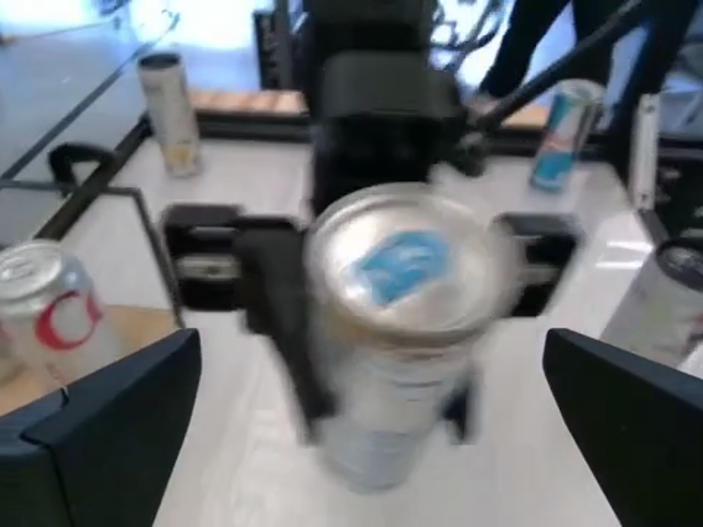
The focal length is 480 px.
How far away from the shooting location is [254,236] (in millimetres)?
199

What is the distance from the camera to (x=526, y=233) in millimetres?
197

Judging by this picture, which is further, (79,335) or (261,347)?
(261,347)

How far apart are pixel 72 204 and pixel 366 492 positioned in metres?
0.52

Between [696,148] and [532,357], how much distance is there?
0.52 m

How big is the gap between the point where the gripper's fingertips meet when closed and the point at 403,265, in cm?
3.2

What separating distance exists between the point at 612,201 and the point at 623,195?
2.3 centimetres

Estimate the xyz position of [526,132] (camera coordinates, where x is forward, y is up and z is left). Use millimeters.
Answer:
(748, 203, -270)

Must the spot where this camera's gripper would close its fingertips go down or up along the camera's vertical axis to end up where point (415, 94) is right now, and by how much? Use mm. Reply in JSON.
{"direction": "up", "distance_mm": 85}

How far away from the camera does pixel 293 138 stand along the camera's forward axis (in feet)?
2.44

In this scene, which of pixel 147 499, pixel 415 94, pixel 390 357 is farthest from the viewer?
pixel 415 94

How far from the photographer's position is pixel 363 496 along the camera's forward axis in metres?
0.35

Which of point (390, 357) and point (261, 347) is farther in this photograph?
point (261, 347)

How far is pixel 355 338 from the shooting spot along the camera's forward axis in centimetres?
13.1

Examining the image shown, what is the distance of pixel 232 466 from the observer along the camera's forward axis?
0.37 m

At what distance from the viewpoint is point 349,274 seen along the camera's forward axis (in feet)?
0.43

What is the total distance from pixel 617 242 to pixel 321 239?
0.56m

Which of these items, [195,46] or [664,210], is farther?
[195,46]

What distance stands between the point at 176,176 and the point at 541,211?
50.2cm

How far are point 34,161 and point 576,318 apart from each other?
2358 mm

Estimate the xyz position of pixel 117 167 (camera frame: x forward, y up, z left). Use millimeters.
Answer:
(673, 139, 340)

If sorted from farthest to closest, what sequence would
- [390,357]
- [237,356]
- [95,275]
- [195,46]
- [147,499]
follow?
1. [195,46]
2. [95,275]
3. [237,356]
4. [390,357]
5. [147,499]

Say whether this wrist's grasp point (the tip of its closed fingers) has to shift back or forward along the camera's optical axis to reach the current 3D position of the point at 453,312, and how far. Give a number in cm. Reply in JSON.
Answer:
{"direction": "forward", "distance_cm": 2.0}

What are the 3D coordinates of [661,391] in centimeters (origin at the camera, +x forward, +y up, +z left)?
(7.6, -2.0, -4.8)

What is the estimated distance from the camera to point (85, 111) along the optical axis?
8.046ft

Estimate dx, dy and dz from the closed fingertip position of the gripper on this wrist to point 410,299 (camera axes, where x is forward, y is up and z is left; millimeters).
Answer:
(20, 10, -11)

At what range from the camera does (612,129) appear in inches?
27.85
